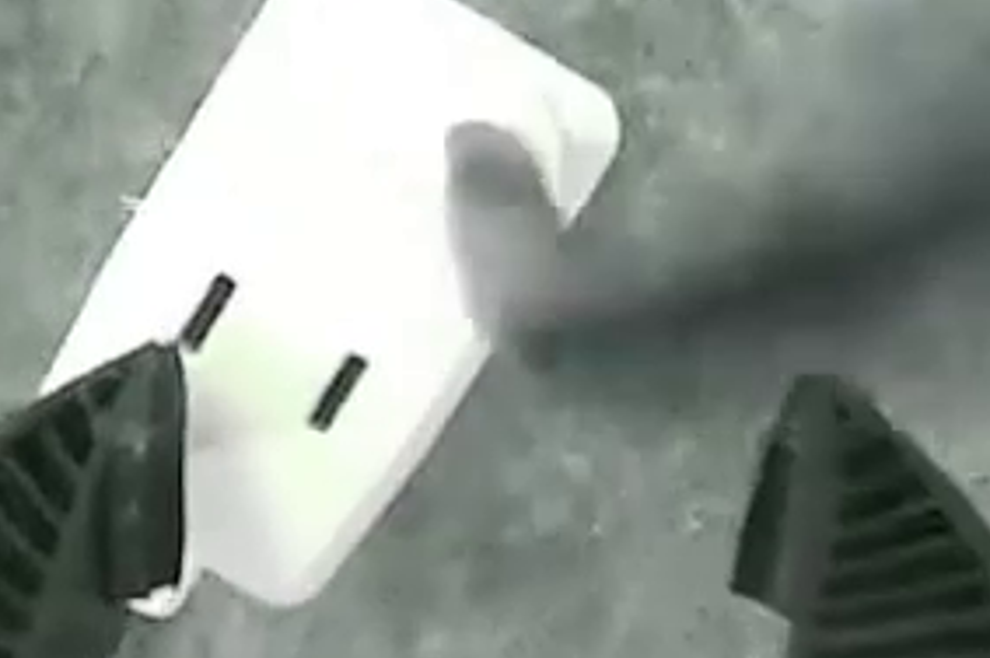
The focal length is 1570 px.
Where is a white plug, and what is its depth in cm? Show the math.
Location: (281, 253)
Opposite edges: (141, 206), (456, 402)
Size in pixels = √((456 − 141)² + (402 − 206)²) = 371 px
Physical size ≈ 3.3 cm
Depth = focal length × physical size ÷ size in pixels = 1570 × 3.3 ÷ 371 = 14.0 cm
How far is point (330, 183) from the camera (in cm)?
14.0
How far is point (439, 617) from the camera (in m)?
0.145
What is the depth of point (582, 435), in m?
0.143
